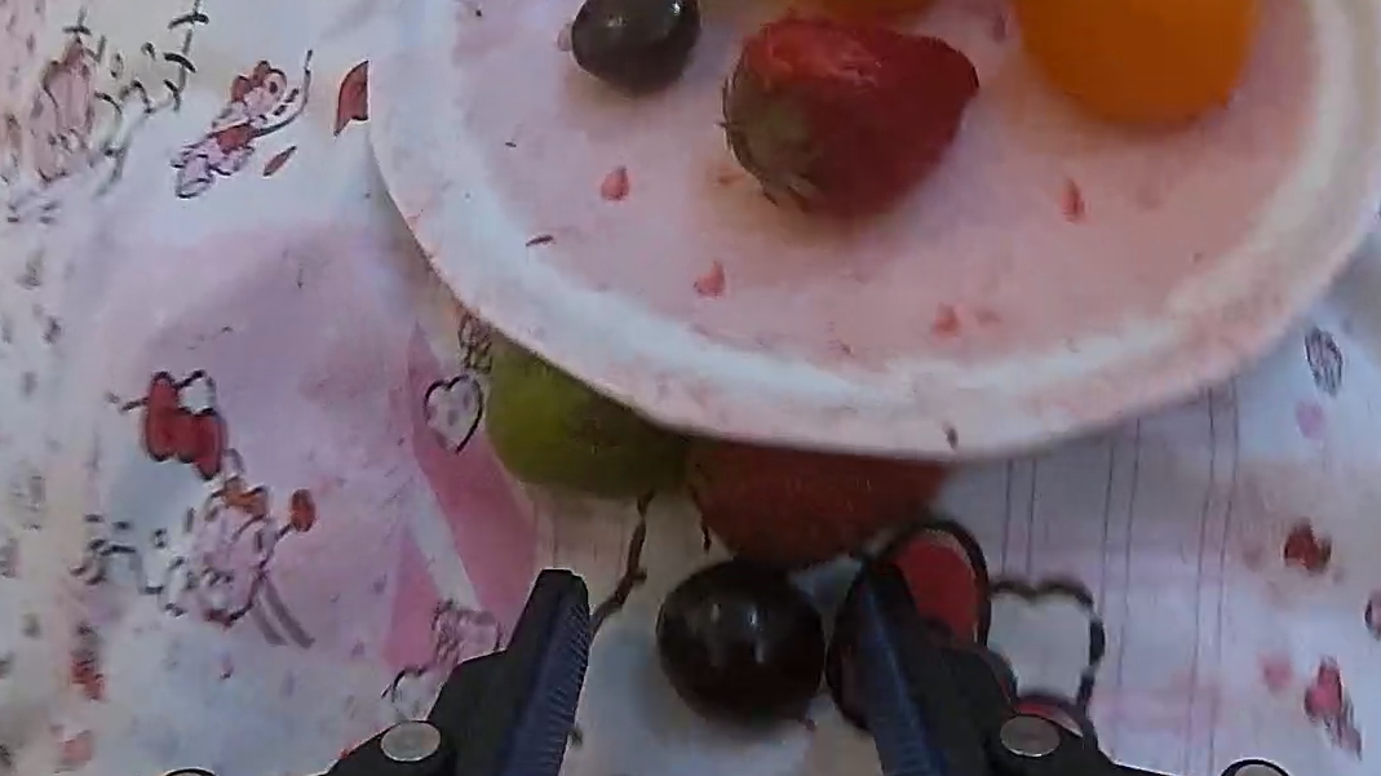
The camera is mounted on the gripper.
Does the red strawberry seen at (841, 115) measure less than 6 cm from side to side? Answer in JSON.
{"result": true}
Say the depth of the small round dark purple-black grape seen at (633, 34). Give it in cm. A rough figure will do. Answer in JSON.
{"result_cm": 14}
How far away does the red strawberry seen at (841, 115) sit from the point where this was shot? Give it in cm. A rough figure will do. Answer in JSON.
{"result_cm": 11}
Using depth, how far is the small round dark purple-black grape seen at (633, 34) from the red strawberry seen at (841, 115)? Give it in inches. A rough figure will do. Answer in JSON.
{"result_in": 2}
